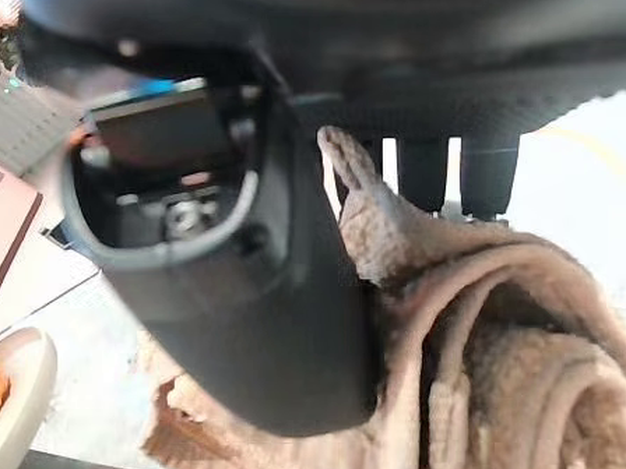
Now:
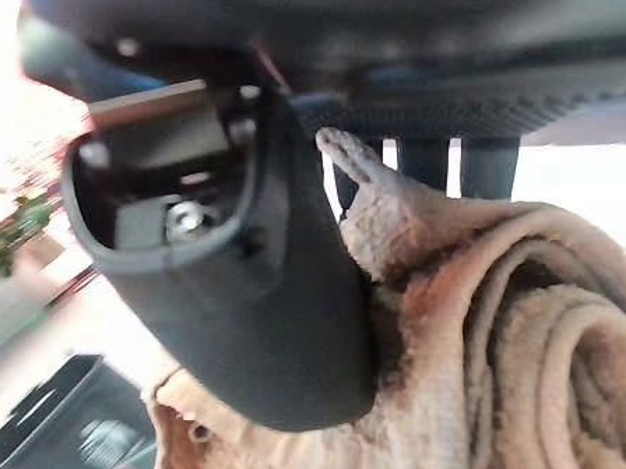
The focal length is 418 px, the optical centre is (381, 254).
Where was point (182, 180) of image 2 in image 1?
on the gripper
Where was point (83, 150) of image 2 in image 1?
on the gripper
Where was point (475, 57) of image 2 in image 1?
on the gripper
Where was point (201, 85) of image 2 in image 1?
on the gripper
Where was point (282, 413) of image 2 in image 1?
on the gripper
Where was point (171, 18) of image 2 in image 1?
on the gripper
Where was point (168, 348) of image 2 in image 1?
on the gripper
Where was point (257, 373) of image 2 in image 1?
on the gripper
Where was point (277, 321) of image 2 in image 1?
on the gripper
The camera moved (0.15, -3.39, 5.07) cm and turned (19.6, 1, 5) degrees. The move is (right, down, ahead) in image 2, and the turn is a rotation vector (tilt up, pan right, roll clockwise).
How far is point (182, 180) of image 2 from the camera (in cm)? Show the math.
In image 1: it moves with the camera, so can't triangulate
Depth by eye ~ 5.5 cm
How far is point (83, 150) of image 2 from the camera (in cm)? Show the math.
In image 1: it moves with the camera, so can't triangulate
Depth by eye ~ 5.4 cm
